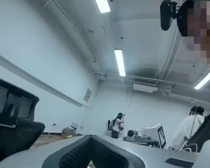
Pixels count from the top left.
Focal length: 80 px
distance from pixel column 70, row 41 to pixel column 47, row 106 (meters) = 2.1
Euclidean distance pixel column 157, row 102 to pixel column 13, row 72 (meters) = 4.8
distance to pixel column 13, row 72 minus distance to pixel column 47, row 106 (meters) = -0.8
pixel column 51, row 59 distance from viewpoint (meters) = 1.9
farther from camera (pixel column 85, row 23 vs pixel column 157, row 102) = pixel column 157, row 102
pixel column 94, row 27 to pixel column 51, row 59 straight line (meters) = 1.5
